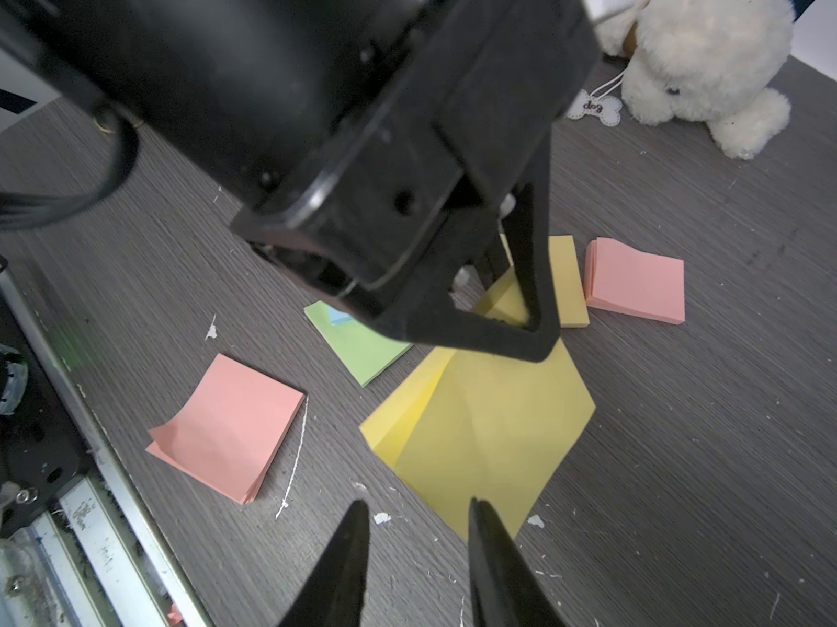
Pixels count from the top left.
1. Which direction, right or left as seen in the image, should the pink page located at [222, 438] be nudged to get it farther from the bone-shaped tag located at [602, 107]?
Left
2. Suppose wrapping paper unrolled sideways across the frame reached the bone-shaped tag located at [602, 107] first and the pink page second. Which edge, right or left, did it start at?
Right
